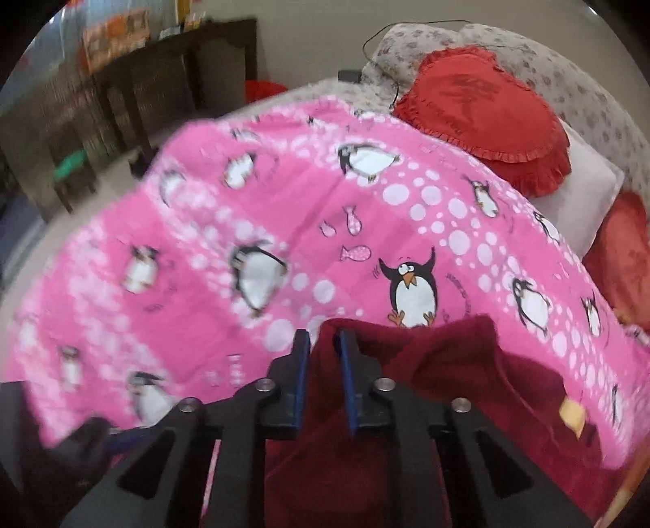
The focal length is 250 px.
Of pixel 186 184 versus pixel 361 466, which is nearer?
pixel 361 466

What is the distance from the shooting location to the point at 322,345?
12.9cm

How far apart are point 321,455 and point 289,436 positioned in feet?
0.17

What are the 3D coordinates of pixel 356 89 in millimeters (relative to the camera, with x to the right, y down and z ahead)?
(86, -516, 562)

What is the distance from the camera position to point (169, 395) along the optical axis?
14.5 centimetres

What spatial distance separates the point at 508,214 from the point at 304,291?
0.712ft

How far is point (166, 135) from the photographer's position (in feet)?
4.65

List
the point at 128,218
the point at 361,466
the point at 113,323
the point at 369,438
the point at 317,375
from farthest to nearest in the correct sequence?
the point at 128,218
the point at 113,323
the point at 317,375
the point at 361,466
the point at 369,438

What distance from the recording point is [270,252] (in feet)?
0.57

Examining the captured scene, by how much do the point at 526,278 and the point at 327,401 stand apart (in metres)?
0.19

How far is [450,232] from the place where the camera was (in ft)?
0.56

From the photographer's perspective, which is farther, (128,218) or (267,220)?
(128,218)

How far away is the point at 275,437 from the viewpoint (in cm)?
6.5

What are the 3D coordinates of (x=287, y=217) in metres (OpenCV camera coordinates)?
(-0.028, -0.042, 0.181)

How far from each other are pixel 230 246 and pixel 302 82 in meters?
1.36

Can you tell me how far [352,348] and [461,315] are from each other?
0.09 meters

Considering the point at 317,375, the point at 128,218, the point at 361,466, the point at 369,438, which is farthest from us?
the point at 128,218

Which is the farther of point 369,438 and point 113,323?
point 113,323

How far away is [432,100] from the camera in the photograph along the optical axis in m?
0.41

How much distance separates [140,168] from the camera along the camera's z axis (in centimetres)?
111.1

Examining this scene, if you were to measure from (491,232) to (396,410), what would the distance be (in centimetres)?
18.5

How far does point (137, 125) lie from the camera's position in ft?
2.67

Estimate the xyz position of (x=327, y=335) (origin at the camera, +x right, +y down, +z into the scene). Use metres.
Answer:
(0.001, 0.034, 0.131)
